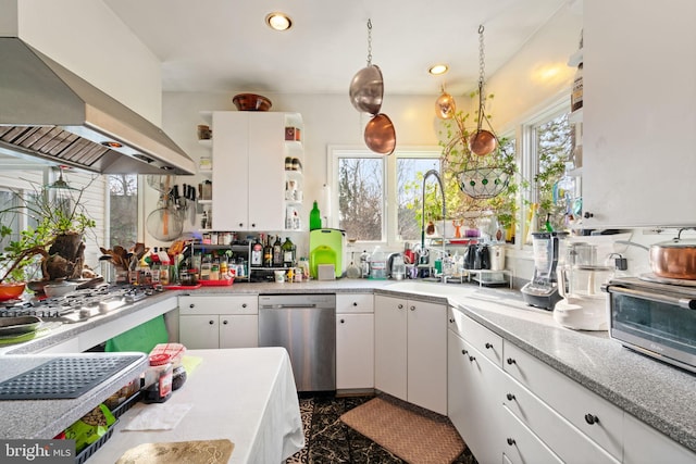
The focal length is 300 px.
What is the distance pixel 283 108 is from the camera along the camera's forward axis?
3074 millimetres

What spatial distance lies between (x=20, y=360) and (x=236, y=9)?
2095 mm

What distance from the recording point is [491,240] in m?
2.61

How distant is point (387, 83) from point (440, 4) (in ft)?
3.27

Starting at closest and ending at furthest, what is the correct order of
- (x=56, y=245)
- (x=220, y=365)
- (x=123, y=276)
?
(x=220, y=365) < (x=56, y=245) < (x=123, y=276)

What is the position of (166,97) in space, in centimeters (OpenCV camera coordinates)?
(-183, -136, 304)

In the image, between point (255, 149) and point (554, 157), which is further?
point (255, 149)

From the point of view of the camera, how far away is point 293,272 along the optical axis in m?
2.82

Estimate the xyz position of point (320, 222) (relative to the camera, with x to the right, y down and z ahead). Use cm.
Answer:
(-28, -10, 302)

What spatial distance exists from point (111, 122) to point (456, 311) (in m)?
2.04

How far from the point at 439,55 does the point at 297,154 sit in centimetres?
155

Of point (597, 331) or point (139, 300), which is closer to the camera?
point (597, 331)

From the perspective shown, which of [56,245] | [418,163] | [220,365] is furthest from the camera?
[418,163]

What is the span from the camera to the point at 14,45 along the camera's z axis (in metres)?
1.22

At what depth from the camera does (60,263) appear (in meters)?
1.87

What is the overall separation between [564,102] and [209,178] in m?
2.95

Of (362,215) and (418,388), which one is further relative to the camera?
(362,215)

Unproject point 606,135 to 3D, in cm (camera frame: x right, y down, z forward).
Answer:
(97, -36, 113)

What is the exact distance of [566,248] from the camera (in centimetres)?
163

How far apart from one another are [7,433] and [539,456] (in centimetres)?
153

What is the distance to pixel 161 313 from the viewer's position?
2.19 m

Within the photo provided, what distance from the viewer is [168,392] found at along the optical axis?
921mm

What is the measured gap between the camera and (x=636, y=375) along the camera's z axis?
2.91ft
